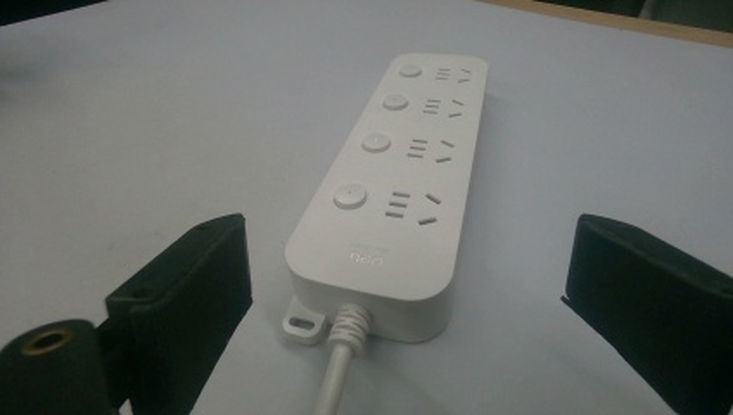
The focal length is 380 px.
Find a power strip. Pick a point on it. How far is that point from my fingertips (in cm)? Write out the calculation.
Where the fingertips would meet: pixel (395, 229), depth: about 11.2 cm
Power strip: pixel (398, 173), depth: about 17.8 cm
Forward = object depth - fingertip depth = 17.8 - 11.2 = 6.6 cm
Right of the fingertips: about 0.7 cm
Down from the fingertips: about -2.2 cm
Total distance = sqrt(forward^2 + right^2 + down^2) = sqrt(6.6^2 + 0.7^2 + (-2.2)^2) = 7.0 cm
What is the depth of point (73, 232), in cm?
20.8
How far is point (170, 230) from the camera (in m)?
0.205
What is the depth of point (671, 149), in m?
0.231
